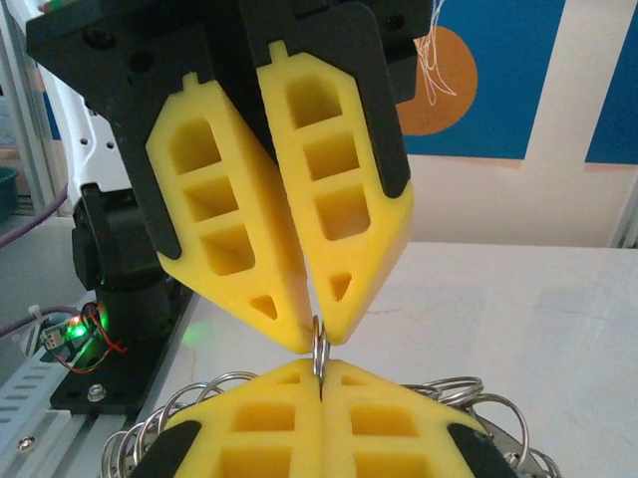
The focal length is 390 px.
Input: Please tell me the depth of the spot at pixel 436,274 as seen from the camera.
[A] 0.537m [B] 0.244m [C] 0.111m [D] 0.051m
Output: [A]
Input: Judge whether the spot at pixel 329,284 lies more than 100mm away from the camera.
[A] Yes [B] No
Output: [B]
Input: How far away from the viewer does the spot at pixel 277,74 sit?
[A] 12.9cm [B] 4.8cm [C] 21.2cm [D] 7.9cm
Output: [D]
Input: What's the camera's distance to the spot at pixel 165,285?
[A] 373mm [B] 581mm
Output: [A]
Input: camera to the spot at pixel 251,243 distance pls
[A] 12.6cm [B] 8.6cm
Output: [B]
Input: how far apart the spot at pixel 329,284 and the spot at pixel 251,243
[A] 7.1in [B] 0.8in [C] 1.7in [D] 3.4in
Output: [B]
